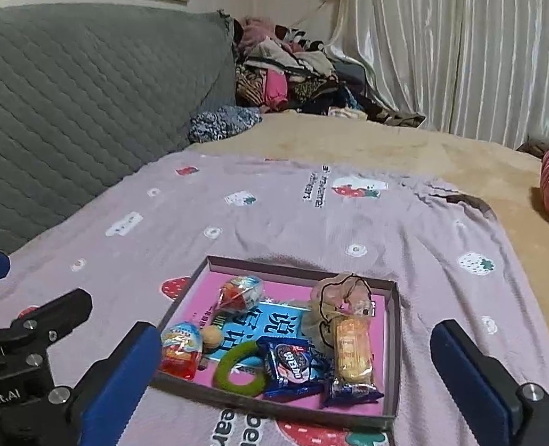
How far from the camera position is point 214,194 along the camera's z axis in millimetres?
775

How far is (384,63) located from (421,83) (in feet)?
1.128

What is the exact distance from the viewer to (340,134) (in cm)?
133.3

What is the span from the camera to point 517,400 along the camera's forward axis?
58 millimetres

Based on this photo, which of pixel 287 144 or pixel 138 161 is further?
pixel 287 144

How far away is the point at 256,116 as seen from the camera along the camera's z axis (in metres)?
1.507

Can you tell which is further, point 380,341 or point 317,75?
point 317,75

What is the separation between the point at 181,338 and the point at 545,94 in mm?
3135

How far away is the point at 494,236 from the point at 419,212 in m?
0.183

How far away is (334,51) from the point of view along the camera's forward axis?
2293 millimetres

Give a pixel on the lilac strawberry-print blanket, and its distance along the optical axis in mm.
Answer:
(301, 219), 668 mm

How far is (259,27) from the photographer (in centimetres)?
179.4

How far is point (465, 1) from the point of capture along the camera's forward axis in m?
1.778

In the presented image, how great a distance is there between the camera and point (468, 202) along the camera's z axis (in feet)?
2.324

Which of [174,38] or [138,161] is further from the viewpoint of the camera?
[174,38]

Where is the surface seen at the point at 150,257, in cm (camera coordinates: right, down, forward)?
(-22.8, 6.2, 57.0)

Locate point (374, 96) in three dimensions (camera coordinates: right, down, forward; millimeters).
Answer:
(765, -991, 2338)

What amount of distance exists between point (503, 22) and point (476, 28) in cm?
28.0
